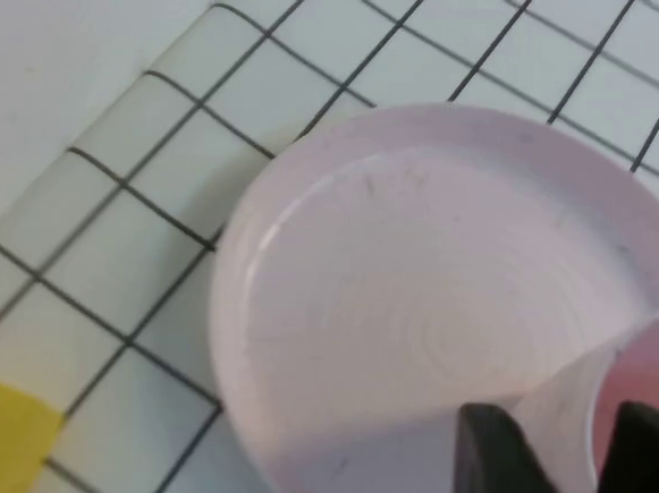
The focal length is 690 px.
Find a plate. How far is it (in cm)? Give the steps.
Position in the image: (425, 257)
Edge pixels: (261, 175), (520, 394)
Size in pixels = sqrt((520 - 261)^2 + (394 - 175)^2) = 339 px
True size ≈ 12.6 cm
Distance from the camera = focal length * true size / size in pixels = 690 * 12.6 / 339 = 25.6 cm
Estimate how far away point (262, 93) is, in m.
0.304
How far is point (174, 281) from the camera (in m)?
0.263
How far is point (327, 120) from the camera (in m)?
0.301
